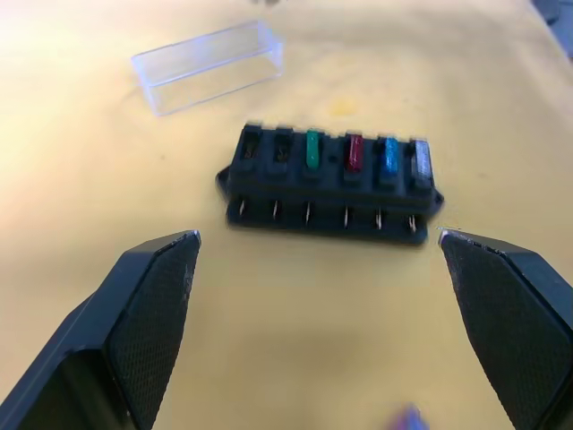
Determine the additional camera distance of the spot at pixel (399, 95) over the spot at pixel (525, 370). Reply in plain English. Approximately 16.3 cm.
Determine the additional camera distance of the spot at pixel (432, 155) over the spot at pixel (433, 205). Reply in plain English. Approximately 4.6 cm.
Determine the additional camera distance of the spot at pixel (187, 179) over the spot at pixel (389, 158). Reply in plain English. Approximately 3.5 cm.
From the camera, how far is the spot at pixel (286, 201)? Reply in plain English. That's 15.9 cm.
